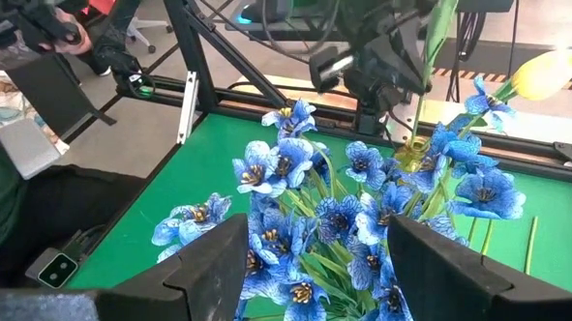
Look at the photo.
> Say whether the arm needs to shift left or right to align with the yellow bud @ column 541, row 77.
For the yellow bud @ column 541, row 77, it's right.
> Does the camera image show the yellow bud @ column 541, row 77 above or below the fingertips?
In the camera image, the yellow bud @ column 541, row 77 is above the fingertips.
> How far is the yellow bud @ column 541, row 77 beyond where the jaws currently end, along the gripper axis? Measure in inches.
The yellow bud @ column 541, row 77 is 4.3 in ahead.
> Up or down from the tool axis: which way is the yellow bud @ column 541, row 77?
You'd move up.
